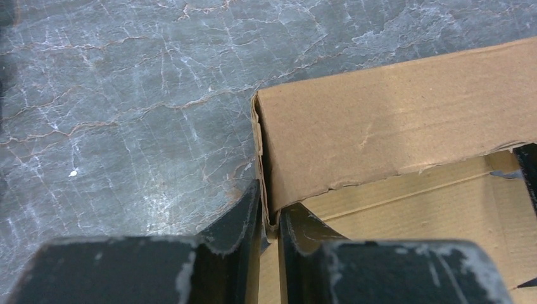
**How far is the cardboard located at x=358, y=131 from my fingertips, in centimetres?**
6.4 cm away.

